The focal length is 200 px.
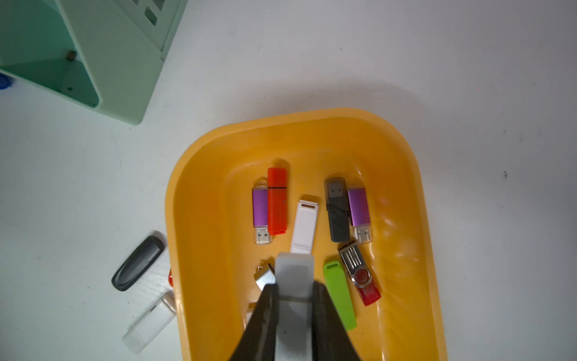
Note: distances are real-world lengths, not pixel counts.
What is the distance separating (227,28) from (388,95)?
164 mm

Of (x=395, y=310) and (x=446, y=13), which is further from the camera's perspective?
(x=446, y=13)

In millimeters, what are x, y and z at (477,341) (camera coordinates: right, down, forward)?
(182, 145, 194)

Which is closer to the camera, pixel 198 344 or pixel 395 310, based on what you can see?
pixel 198 344

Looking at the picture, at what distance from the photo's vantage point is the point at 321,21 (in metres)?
0.19

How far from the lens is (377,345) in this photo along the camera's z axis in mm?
190

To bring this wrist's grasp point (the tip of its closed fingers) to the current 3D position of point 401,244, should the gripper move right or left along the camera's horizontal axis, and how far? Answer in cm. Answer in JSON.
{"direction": "right", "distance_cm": 8.7}

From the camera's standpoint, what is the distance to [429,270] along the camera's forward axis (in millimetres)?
130

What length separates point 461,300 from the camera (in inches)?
7.66

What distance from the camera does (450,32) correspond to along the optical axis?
19.8 cm

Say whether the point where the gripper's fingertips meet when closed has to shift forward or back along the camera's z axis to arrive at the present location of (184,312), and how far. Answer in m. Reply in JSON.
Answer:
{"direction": "forward", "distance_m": 0.030}

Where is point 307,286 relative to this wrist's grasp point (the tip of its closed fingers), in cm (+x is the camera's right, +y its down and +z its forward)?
(0.7, -0.9, -1.1)

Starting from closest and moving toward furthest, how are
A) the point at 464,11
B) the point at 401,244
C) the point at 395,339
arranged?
the point at 401,244 → the point at 395,339 → the point at 464,11

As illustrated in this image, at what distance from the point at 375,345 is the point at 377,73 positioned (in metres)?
0.24

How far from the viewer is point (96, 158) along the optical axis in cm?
18.5

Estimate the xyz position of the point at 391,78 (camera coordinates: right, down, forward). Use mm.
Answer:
(100, -91, 196)

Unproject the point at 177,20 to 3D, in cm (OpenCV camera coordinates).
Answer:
(-10.2, -13.7, 18.6)

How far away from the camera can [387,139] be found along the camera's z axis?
13.6 cm

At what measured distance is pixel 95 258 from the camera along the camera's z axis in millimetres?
185

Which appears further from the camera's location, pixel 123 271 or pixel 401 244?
pixel 123 271

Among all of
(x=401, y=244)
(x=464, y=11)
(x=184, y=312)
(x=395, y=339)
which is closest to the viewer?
(x=184, y=312)

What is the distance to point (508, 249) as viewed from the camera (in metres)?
0.20

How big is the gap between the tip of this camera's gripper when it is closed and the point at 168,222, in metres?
0.09

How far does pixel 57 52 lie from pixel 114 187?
123 millimetres

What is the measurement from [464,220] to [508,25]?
0.608 feet

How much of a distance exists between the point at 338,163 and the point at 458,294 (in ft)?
0.54

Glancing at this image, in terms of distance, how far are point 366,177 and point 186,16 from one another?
0.22 meters
